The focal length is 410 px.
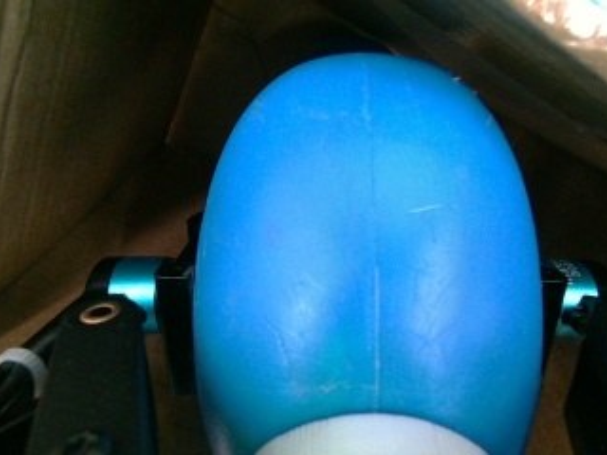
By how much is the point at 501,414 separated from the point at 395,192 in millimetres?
37

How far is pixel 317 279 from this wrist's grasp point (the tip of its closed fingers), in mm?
52

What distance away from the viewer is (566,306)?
8.2 centimetres

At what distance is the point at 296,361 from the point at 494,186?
43mm

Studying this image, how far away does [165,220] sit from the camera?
0.149m

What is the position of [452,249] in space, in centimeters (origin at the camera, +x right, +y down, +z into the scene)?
(2.3, 0.3, 6.3)

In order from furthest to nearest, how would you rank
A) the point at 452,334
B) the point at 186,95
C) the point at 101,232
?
the point at 186,95
the point at 101,232
the point at 452,334

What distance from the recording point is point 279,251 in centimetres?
6.5

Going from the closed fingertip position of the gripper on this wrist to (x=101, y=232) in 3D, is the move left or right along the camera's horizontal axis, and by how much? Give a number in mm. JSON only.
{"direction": "left", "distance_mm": 73}

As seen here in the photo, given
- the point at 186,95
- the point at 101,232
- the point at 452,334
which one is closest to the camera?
the point at 452,334

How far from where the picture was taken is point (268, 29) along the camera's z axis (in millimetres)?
187

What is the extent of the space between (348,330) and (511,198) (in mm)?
36

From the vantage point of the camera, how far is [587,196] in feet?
0.697

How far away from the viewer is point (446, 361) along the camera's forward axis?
0.196ft

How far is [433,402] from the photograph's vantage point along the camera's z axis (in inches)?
2.30

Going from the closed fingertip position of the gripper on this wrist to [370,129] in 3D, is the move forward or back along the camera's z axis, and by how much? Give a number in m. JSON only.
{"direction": "back", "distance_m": 0.045}

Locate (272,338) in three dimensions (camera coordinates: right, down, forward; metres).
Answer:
(-0.005, 0.017, 0.062)

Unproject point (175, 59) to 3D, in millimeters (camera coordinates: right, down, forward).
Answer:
(-51, -67, 165)

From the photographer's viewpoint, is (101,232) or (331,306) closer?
(331,306)

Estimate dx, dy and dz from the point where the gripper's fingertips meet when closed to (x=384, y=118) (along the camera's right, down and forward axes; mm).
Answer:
(3, -26, -43)

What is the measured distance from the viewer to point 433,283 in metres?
0.062

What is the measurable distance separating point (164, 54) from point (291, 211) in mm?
111

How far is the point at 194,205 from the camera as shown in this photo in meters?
0.168

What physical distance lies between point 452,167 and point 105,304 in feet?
0.211

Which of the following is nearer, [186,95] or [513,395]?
[513,395]

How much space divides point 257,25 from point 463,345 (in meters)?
0.173

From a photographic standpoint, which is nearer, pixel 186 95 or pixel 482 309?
pixel 482 309
